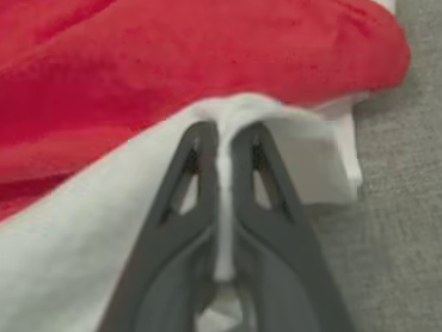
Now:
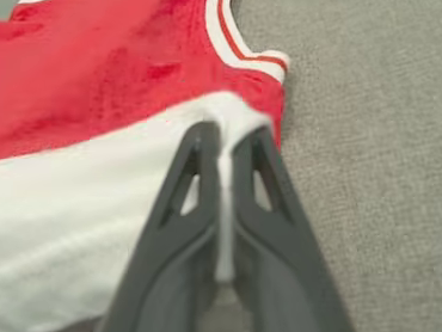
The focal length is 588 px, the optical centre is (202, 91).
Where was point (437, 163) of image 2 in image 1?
out of view
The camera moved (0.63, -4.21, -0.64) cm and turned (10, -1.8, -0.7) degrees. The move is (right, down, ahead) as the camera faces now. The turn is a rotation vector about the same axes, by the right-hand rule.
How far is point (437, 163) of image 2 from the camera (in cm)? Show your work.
In image 1: out of view, so can't triangulate
Estimated depth ≈ 20.2 cm
